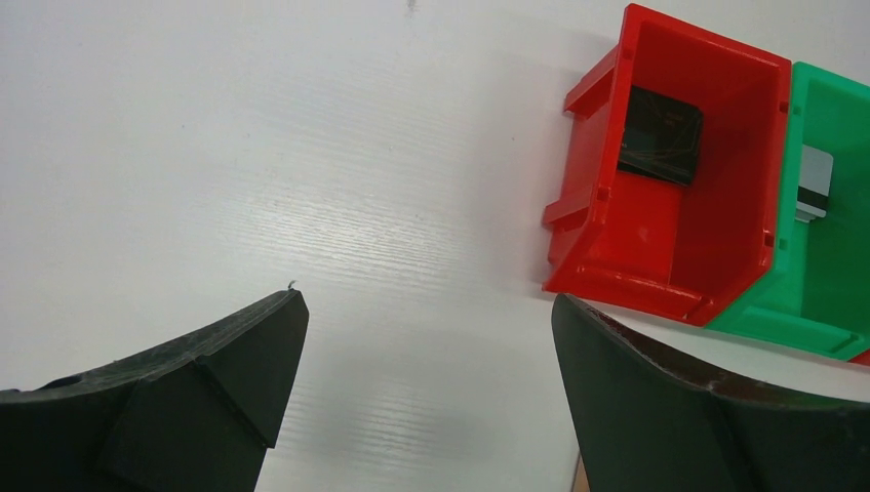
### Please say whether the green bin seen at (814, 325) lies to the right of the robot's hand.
yep

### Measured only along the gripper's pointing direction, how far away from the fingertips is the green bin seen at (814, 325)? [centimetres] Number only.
7.4

